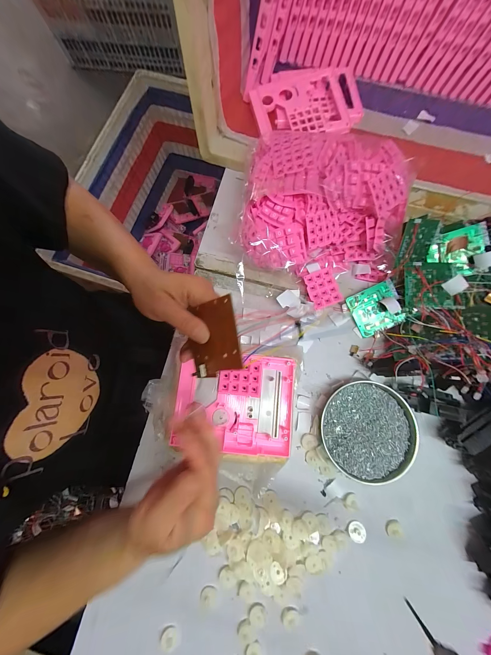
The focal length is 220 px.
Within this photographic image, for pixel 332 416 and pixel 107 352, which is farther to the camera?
pixel 107 352

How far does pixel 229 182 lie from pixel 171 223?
2.535 ft

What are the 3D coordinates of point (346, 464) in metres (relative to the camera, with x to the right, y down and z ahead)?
(0.144, 0.194, 0.314)

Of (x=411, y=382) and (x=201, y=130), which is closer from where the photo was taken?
(x=411, y=382)

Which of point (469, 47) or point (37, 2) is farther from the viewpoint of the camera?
point (37, 2)

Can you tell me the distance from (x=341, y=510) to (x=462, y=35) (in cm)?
78.5

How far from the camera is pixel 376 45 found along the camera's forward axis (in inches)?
15.98

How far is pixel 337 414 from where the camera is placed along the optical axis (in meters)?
0.34

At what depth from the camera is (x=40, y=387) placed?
20.2 centimetres

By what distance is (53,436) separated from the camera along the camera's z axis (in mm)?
214

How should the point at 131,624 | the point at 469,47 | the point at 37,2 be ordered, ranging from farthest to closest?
the point at 37,2 > the point at 469,47 > the point at 131,624

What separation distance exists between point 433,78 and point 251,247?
1.684 ft

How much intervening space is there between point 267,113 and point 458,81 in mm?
365

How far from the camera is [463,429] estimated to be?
0.31m

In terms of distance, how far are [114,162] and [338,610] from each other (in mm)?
1313

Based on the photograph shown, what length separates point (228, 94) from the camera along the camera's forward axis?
38.9 centimetres

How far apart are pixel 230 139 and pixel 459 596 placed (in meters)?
0.79

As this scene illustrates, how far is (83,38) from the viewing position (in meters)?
1.26

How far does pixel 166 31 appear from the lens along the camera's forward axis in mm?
1105

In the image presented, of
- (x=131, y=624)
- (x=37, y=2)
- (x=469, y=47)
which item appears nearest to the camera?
(x=131, y=624)

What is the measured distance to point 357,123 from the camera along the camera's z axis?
41.6cm

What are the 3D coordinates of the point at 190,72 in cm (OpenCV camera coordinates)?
(-7.4, -34.5, 29.9)

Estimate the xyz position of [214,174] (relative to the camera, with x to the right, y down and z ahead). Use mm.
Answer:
(-152, -760, 1096)
